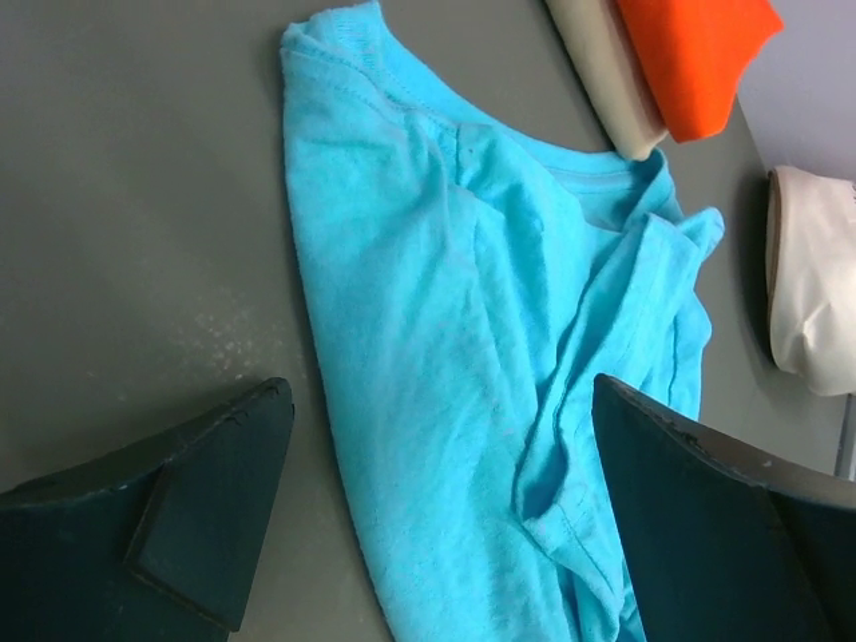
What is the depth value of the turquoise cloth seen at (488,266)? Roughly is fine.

19 cm

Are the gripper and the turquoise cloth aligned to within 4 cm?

yes

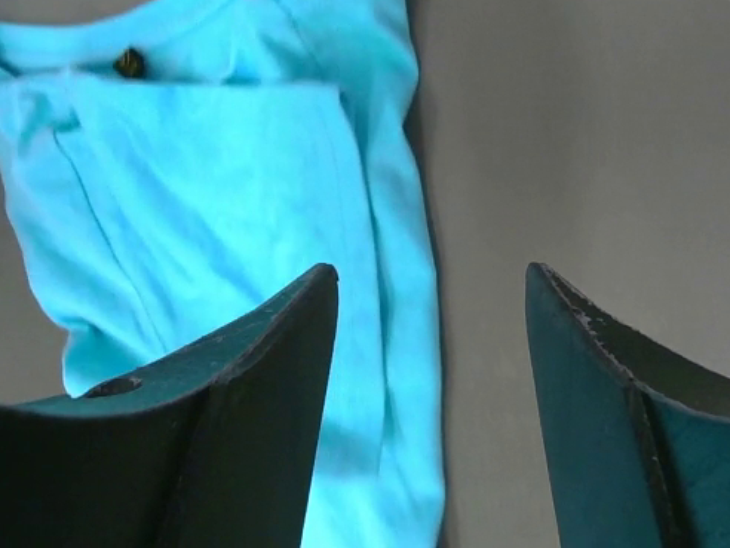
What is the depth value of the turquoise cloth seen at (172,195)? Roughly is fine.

27 cm

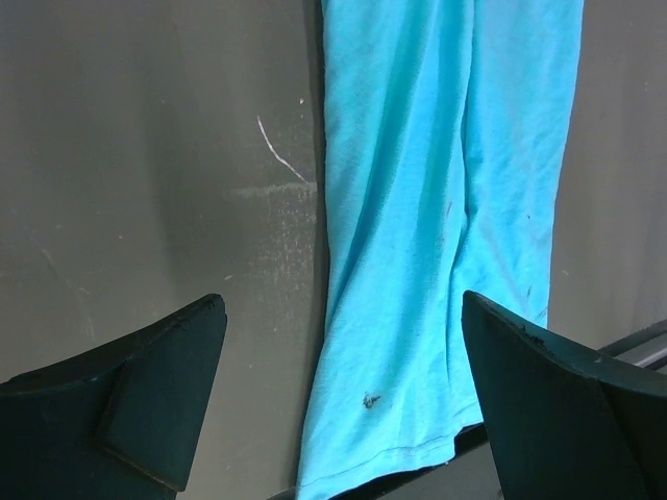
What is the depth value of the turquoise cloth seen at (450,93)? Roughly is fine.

22 cm

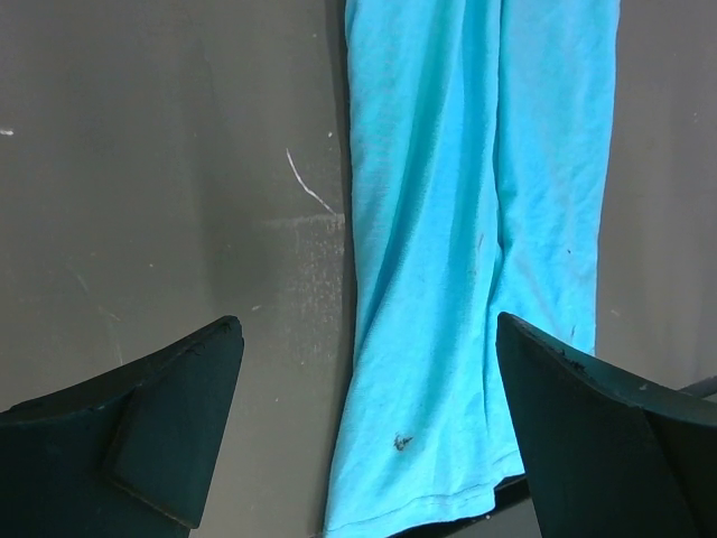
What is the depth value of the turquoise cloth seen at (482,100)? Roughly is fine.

23 cm

